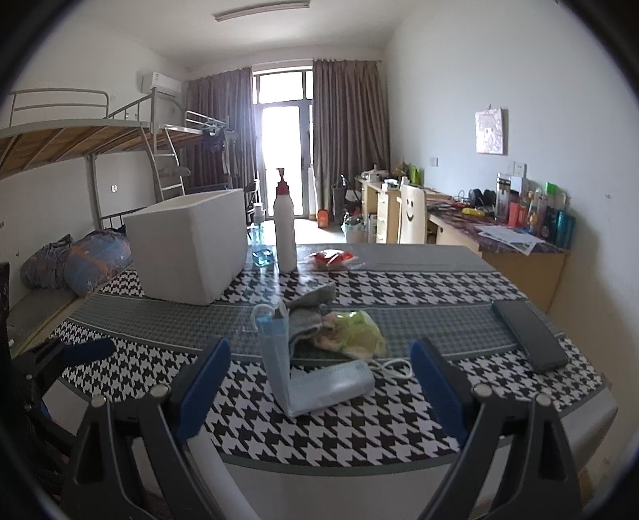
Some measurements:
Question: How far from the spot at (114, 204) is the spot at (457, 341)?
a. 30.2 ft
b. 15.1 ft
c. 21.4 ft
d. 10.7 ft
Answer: d

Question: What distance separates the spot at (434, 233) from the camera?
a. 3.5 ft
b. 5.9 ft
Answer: a

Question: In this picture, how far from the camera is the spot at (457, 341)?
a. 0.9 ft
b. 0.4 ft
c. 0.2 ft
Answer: a

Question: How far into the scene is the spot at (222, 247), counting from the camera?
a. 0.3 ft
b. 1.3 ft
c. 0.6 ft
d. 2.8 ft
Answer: b

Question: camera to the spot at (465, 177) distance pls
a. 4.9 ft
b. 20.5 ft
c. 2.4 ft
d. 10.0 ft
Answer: a

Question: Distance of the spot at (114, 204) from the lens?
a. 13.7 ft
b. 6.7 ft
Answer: b

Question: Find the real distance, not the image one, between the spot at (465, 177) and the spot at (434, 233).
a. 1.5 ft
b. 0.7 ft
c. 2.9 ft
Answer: c

